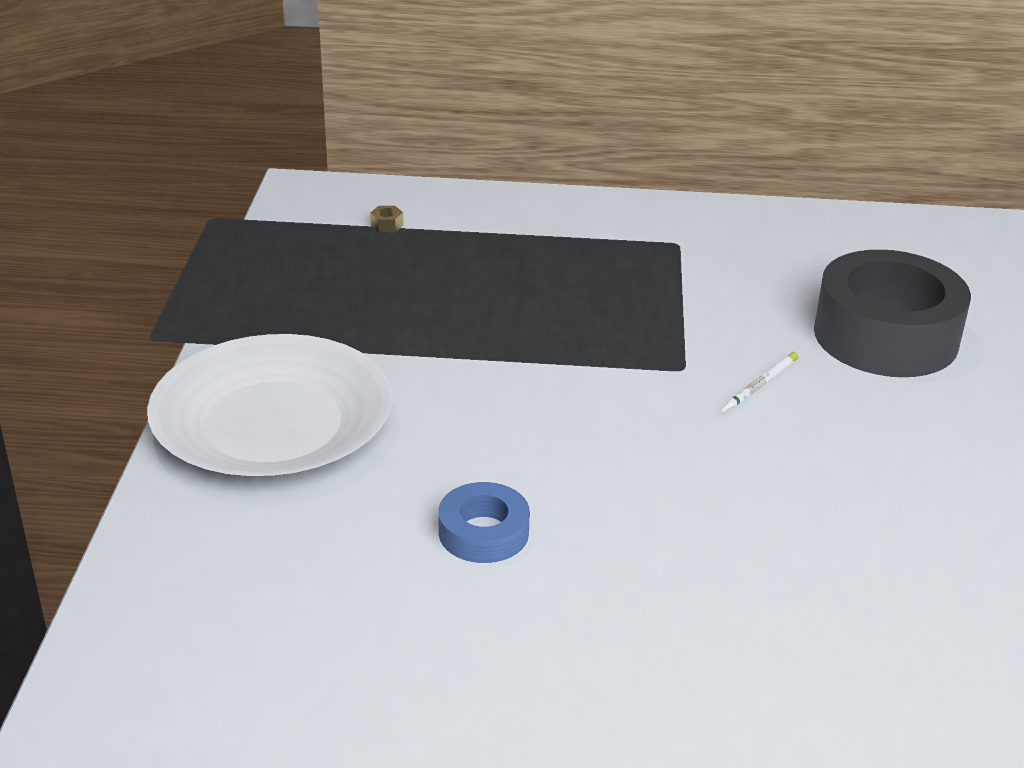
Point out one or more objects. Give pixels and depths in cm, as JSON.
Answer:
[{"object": "pen", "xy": [761, 380], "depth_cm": 110.5}]

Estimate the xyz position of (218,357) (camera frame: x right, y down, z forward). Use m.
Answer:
(-0.221, -0.020, 1.095)

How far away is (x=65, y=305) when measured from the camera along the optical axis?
273.8cm

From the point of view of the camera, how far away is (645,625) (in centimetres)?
89.7

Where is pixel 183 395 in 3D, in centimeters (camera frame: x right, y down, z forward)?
(-24.0, 0.8, 106.1)

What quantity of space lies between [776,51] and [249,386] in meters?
0.819

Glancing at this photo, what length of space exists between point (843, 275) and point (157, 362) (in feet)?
5.552

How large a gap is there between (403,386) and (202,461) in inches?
6.96

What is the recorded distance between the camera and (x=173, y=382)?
1.065 m

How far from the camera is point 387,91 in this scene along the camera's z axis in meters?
1.690

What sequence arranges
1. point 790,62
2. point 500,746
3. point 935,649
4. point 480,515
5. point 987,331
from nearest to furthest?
point 500,746, point 935,649, point 480,515, point 987,331, point 790,62

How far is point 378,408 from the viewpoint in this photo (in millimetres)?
1045

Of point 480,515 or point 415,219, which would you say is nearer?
point 480,515

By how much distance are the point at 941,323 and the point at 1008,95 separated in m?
0.644

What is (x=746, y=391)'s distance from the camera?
3.585 ft

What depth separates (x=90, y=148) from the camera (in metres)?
3.280

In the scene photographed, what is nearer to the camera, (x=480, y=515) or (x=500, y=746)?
(x=500, y=746)

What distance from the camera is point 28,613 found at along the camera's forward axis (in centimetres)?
173.2
